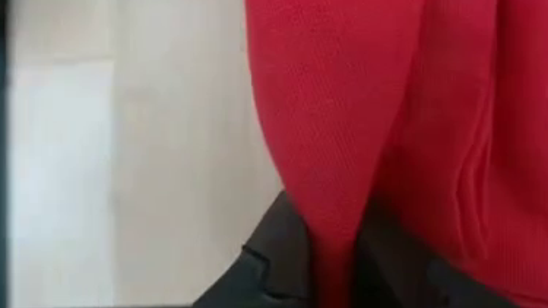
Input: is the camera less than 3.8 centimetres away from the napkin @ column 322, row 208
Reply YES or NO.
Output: NO
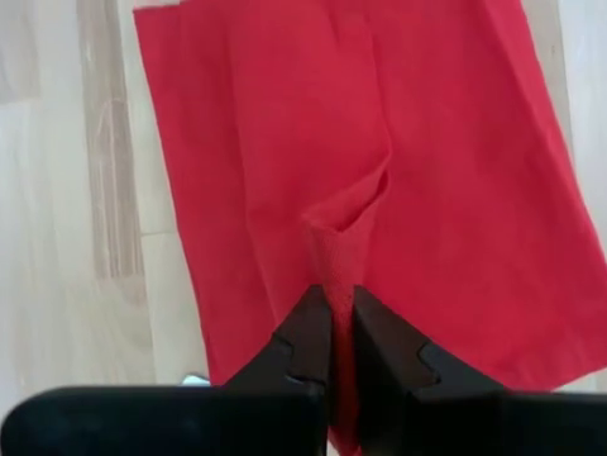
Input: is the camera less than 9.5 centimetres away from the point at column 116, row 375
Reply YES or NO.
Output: NO
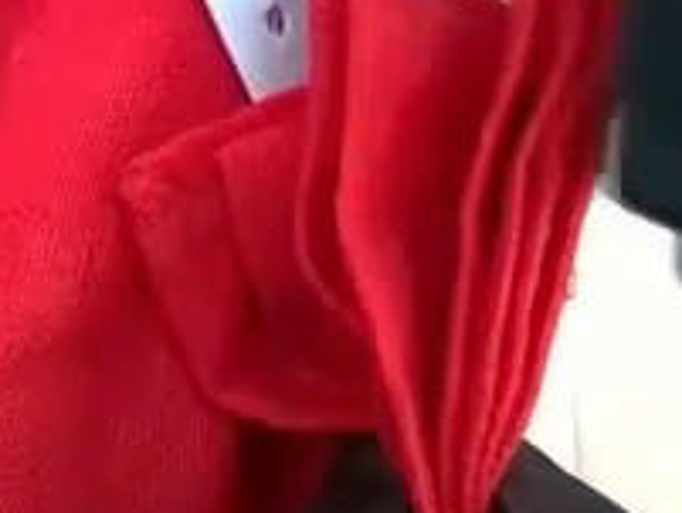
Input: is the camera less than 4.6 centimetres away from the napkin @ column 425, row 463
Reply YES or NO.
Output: NO
